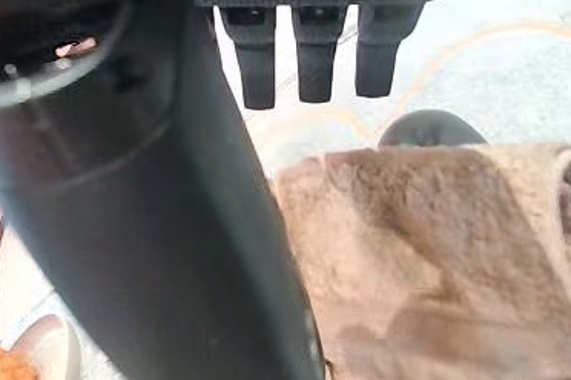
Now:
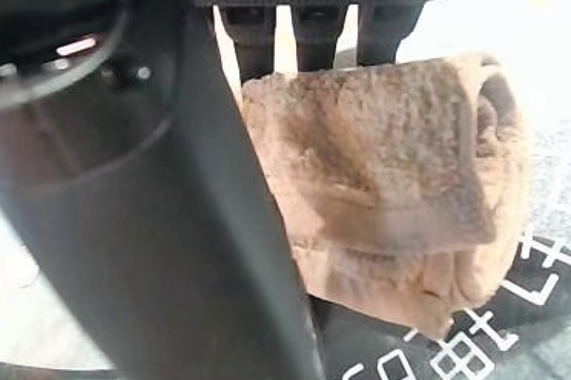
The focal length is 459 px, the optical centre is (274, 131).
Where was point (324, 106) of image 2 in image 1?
[393, 206]
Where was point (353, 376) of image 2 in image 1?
out of view
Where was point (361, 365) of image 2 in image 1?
out of view
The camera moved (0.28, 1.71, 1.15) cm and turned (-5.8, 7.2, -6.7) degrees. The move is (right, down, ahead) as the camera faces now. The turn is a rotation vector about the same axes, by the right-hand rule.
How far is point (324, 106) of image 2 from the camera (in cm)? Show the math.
In image 1: (393, 206)
Lens distortion: small
Without the rotation = (393, 206) rotated by (5.8, -7.2, 6.7) degrees = (326, 167)
Shift in y = 167 - 106 = 61 px
Pixels from centre = 167 - 131 = 36 px
Depth = (focal length * move down - pixels from centre * move ahead) / shift = (459 * 1.71 - 36 * 1.15) / 61 = (784.89 - 41.4) / 61 = 743.49 / 61 = 12.2 cm
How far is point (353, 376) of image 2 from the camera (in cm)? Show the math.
In image 1: out of view, so can't triangulate
Depth by eye ~ 15.9 cm
